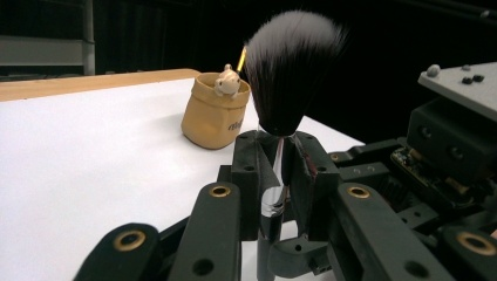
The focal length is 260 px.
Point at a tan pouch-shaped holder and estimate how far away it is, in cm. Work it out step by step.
Position in the image: (215, 112)
Endpoints: (187, 103), (241, 119)
Apparent size = √((241 − 187)² + (119 − 103)²) = 56 px
Actual size ≈ 7.0 cm
Depth = focal length × actual size / apparent size = 260 × 7.0 / 56 = 32.5 cm
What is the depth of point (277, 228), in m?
0.10
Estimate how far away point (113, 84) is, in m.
0.44
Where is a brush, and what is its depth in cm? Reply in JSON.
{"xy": [294, 47], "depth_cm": 7.2}
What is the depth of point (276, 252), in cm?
11.2
